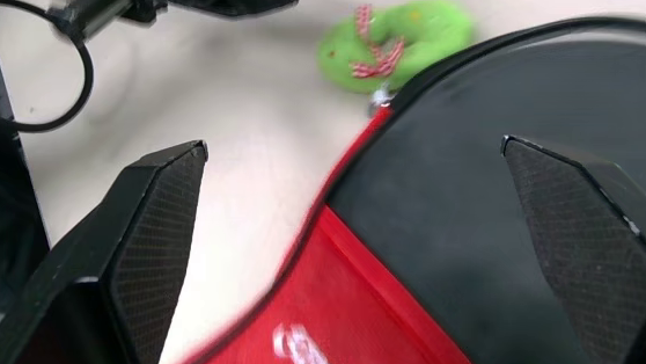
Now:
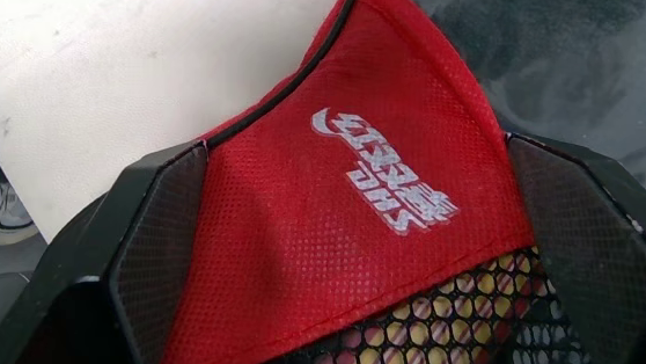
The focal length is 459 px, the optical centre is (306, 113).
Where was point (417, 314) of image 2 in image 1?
out of view
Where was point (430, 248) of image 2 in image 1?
out of view
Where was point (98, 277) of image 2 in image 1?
on the gripper
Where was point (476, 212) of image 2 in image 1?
out of view
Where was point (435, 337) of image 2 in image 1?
out of view
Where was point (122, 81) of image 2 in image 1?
hidden
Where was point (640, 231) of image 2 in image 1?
on the gripper
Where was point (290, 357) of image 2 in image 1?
out of view
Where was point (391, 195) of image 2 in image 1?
out of view
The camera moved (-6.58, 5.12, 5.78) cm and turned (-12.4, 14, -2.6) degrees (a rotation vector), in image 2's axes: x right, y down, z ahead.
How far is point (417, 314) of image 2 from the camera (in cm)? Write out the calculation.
Same point in image 1: out of view, so can't triangulate
Estimated depth ≈ 8.2 cm
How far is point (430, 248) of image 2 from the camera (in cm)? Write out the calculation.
Same point in image 1: out of view, so can't triangulate
Estimated depth ≈ 8.6 cm
